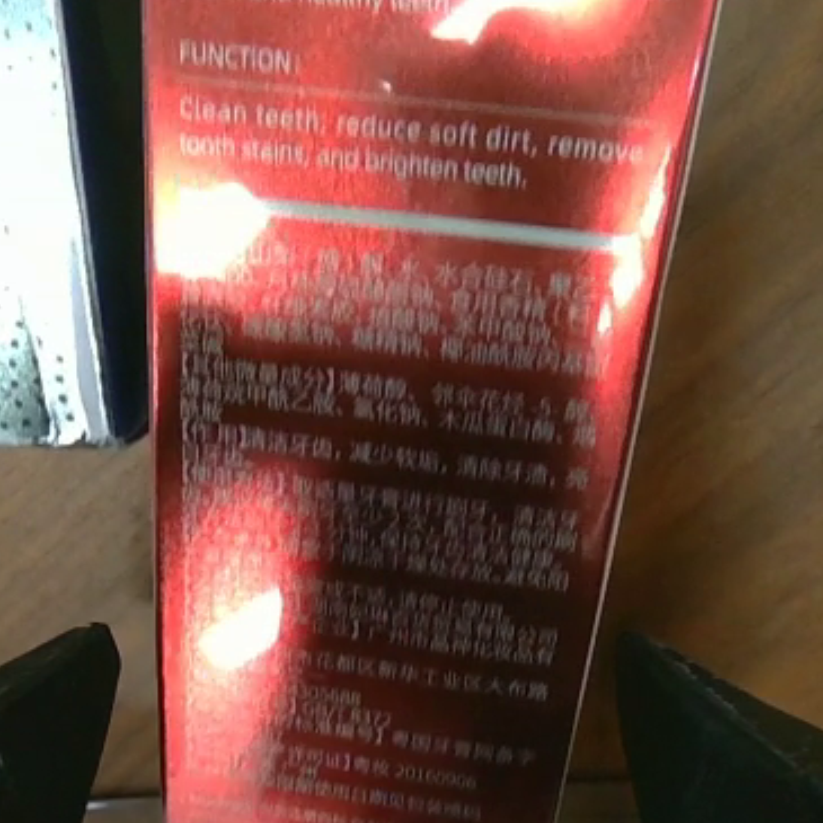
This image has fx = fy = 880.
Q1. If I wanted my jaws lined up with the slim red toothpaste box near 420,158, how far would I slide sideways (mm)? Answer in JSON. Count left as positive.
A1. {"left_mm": -9}

